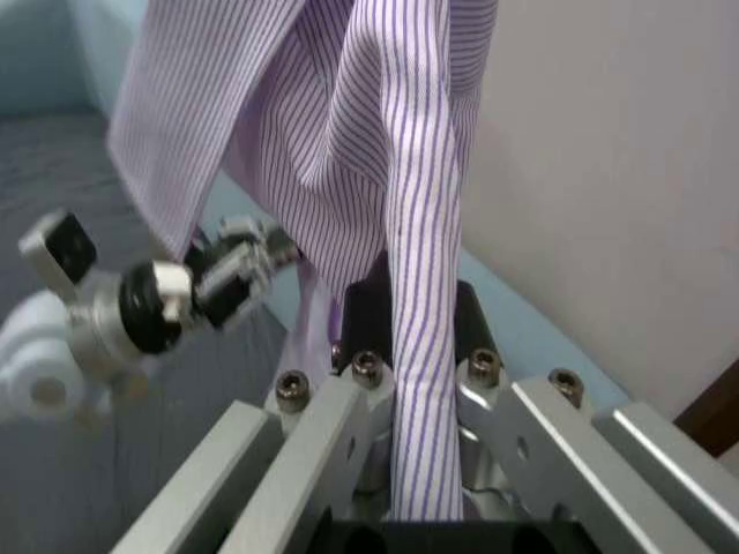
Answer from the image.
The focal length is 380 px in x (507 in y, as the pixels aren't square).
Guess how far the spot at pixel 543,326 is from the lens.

61.6 cm from the camera.

